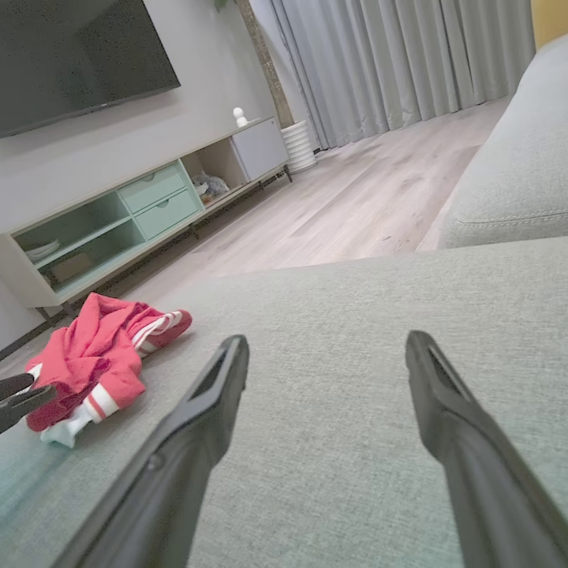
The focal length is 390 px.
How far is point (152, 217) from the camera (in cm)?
209.3
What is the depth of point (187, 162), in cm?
258.0
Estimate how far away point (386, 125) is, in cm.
351.6
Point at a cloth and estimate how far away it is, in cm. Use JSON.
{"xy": [77, 369], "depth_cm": 30.5}
